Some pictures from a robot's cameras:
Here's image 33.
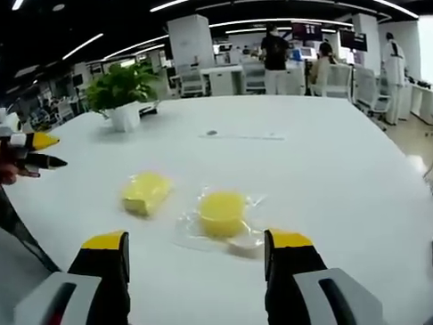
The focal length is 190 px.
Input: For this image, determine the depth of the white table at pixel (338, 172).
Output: Approx. 15.4 in
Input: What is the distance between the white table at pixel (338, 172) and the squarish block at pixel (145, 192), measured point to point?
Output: Approx. 17.4 in
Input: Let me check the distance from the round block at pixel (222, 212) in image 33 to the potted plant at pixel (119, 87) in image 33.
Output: Approx. 28.1 in
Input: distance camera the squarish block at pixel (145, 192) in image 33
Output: Approx. 14.0 in
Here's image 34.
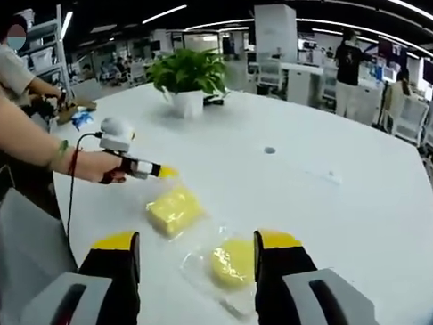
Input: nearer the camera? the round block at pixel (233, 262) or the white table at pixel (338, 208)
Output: The round block
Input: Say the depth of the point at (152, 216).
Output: Approx. 14.4 in
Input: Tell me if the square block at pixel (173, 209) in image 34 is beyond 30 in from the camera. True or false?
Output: False
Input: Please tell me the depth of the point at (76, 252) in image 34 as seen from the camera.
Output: Approx. 11.1 in
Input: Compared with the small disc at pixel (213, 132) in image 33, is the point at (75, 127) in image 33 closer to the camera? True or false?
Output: False
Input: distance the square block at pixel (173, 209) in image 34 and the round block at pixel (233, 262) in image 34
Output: Approx. 6.2 in
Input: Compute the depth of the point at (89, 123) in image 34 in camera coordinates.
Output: Approx. 34.9 in
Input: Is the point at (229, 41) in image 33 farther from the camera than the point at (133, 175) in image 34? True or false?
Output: True
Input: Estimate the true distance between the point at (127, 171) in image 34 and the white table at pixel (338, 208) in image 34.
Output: Approx. 19.7 in
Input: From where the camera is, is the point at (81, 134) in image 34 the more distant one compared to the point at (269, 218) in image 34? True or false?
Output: True
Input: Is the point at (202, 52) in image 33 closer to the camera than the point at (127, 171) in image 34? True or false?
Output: False
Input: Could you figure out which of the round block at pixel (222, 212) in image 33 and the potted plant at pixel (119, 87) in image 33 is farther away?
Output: The potted plant
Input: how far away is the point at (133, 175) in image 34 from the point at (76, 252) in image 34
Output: Approx. 9.0 in
